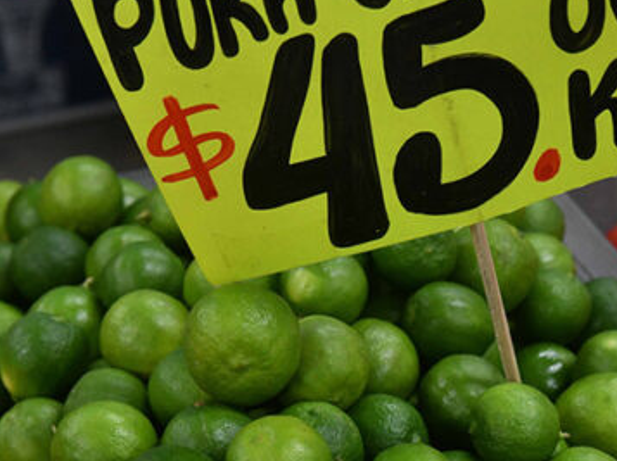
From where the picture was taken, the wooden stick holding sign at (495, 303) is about 76.4 centimeters away.
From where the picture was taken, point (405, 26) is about 69.4 centimeters away.
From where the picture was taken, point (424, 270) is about 83.1 centimeters away.
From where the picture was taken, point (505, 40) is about 70.6 centimeters away.
